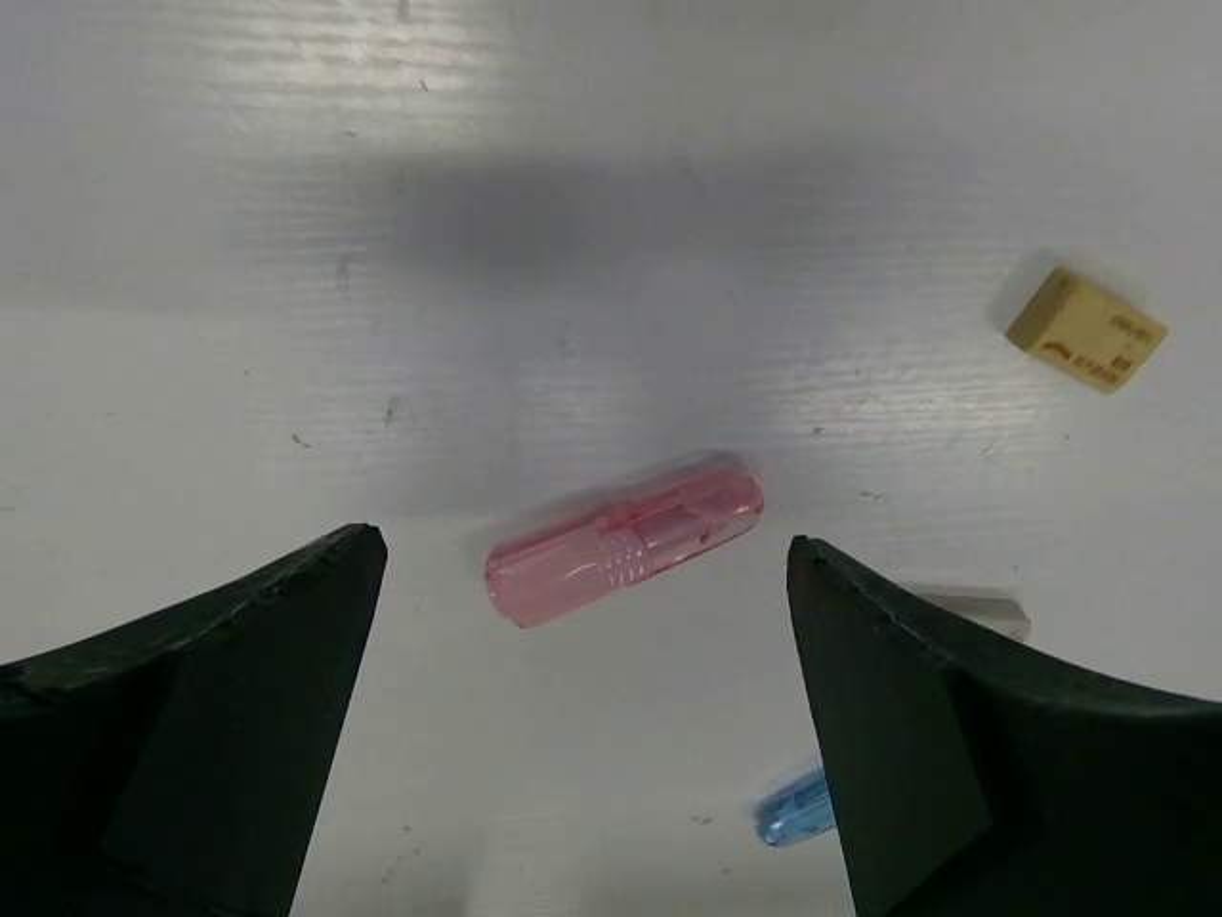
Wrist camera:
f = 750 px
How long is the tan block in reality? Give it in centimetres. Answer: Approx. 3 cm
